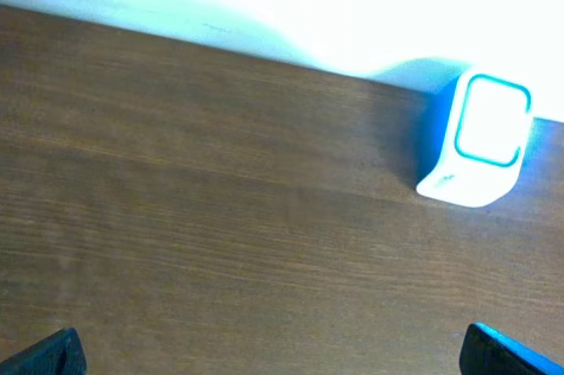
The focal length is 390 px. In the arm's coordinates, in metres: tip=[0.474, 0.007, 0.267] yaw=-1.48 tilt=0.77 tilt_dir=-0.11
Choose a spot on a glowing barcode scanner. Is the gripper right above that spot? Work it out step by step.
Glowing barcode scanner: at (476, 141)
Going straight down, the gripper lands at: (217, 335)
Error right in the picture ≈ 0.243 m
Error up in the picture ≈ 0.187 m
Picture right, in the arm's axes = (cos(yaw), sin(yaw)) = (cos(-1.48), sin(-1.48)) = (0.091, -0.996)
Picture up, in the arm's axes = (-sin(yaw), cos(yaw)) = (0.996, 0.091)
Move = error right × picture right + error up × picture up = 0.243 × (0.091, -0.996) + 0.187 × (0.996, 0.091) = (0.208, -0.225) m
New position = tip + move = (0.474, 0.007) + (0.208, -0.225) = (0.682, -0.218) m
Distance to move = √(0.208² + (-0.225)²) = 0.306 m
Lined up (within 0.02 m)? 0.306 ≥ 0.02, so no
